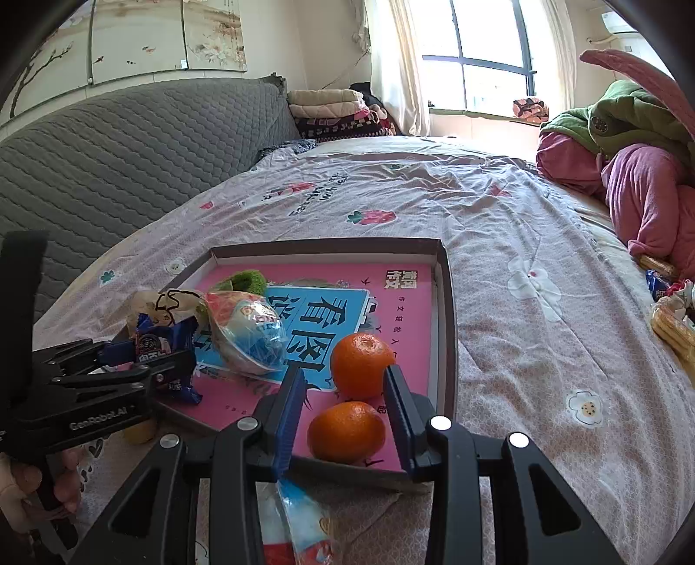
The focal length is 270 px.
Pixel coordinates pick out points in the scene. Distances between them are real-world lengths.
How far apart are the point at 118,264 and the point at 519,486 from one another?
0.685m

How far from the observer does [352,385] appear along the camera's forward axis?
0.149m

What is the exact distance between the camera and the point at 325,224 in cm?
40.4

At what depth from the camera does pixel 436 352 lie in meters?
0.176

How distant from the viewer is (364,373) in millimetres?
144

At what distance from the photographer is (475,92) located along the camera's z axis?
2.157m

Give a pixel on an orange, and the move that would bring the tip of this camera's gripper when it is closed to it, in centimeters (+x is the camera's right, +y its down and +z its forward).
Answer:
[346,430], offset (0.0, 1.8, -2.3)

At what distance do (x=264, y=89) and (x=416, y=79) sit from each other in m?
1.483

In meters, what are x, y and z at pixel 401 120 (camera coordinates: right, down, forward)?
(0.512, -1.673, 1.977)

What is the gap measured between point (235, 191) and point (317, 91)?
56.19 inches

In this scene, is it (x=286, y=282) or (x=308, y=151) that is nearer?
(x=286, y=282)

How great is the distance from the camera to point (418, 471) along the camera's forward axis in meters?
0.062

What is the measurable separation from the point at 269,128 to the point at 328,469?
165.7 cm

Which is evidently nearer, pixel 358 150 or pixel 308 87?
pixel 358 150

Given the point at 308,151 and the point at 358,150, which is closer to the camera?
the point at 358,150

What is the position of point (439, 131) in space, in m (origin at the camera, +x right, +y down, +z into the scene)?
(0.938, -1.720, 2.126)

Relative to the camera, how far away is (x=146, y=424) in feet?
0.464

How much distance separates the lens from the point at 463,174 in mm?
530
